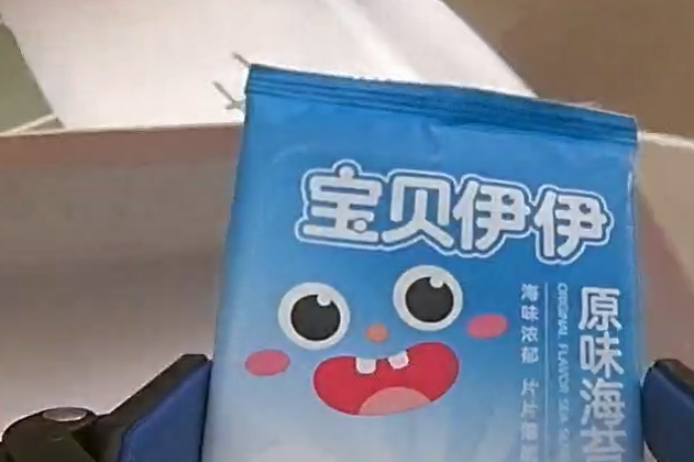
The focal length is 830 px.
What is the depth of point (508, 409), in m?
0.135
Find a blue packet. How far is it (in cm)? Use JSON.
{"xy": [422, 411], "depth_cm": 13.3}
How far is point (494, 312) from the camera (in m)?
0.142
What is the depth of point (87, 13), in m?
0.287
